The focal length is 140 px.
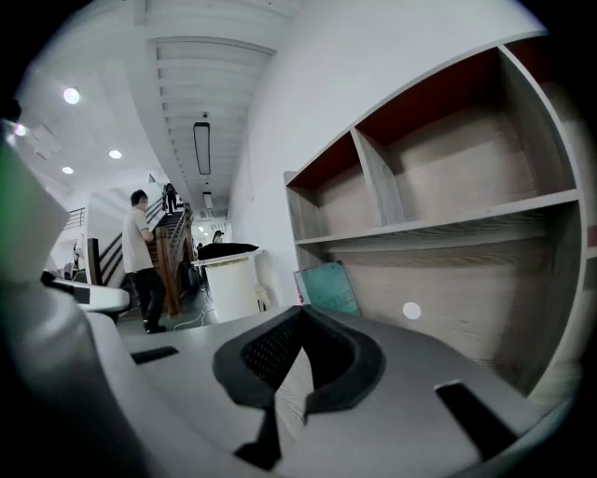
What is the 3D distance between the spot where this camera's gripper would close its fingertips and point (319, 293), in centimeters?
32.6

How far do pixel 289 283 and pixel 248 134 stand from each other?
1780mm

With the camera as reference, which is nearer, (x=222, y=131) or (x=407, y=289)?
(x=407, y=289)

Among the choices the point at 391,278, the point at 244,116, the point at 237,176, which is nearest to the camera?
the point at 391,278

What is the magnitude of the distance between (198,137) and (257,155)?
40.38 inches

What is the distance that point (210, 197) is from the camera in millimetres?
3405

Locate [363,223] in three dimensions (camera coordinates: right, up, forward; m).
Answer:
(0.184, 0.048, 0.404)

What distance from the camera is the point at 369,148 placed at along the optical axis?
0.799 feet

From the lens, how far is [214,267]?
729mm

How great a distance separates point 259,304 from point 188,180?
11.038 feet

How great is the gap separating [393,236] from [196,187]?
4.270m

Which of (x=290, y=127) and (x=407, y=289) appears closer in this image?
(x=407, y=289)

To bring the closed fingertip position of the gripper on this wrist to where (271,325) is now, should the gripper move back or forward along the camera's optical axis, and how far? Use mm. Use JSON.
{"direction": "back", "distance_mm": 29}

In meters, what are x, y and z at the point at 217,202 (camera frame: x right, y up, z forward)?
(-2.887, 1.280, 4.334)

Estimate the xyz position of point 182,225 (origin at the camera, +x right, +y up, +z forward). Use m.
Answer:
(-3.014, 0.354, 2.924)

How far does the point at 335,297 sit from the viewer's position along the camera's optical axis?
42.6 centimetres

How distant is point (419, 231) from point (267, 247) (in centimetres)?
113.7

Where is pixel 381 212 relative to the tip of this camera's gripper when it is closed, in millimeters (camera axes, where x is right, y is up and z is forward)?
(145, 101, 121)

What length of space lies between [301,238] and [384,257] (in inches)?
10.86

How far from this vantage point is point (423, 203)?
0.832 ft

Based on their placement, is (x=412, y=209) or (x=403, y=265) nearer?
(x=412, y=209)

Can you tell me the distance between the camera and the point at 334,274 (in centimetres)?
45.9

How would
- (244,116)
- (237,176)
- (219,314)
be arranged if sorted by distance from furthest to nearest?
(237,176)
(244,116)
(219,314)

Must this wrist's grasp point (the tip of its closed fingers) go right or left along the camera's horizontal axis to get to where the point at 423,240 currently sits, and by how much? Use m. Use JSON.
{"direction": "right", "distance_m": 0.272}

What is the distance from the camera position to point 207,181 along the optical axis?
9.734ft

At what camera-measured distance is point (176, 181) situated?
7.867 feet

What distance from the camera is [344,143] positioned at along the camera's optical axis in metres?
0.282
